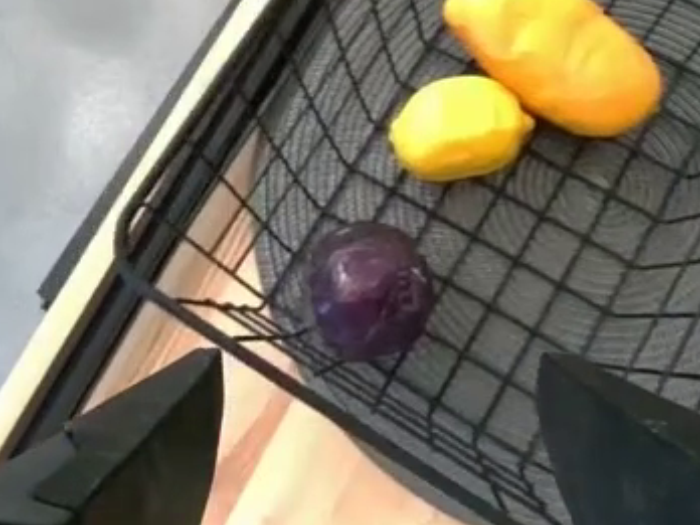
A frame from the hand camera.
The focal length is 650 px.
Compare the purple plum at (371, 288) with the surface at (692, 99): which one is closer to the camera?
[A] the purple plum at (371, 288)
[B] the surface at (692, 99)

[A]

What's the extra depth of the surface at (296, 109) beyond the lemon at (461, 125)?
[A] 5.2 centimetres
[B] 2.6 centimetres

[A]

I'd like the distance from the camera to the orange-yellow mango at (556, 51).
[A] 31.5 centimetres
[B] 17.0 centimetres

[A]

Camera-to-surface at (413, 507) range?
[A] 47.6 centimetres
[B] 32.1 centimetres
[C] 14.7 centimetres
[D] 21.7 centimetres

[B]

